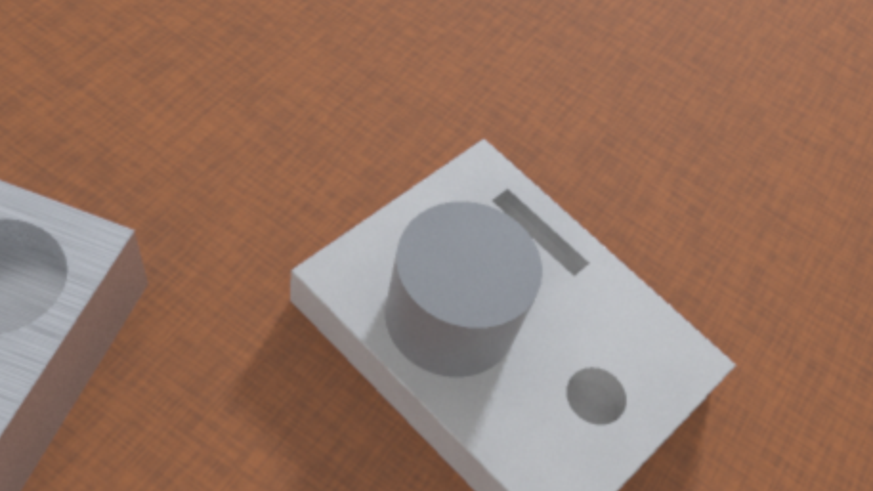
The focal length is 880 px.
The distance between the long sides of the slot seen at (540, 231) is 1.0 cm.
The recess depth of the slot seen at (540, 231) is 0.7 cm.
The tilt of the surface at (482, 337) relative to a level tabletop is 90°.
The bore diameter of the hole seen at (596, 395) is 2.2 cm.
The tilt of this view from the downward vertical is 34°.
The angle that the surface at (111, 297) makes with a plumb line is 0°.
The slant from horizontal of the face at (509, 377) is 0°.
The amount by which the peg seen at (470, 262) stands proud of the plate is 3.7 cm.
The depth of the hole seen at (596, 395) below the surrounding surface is 1.1 cm.
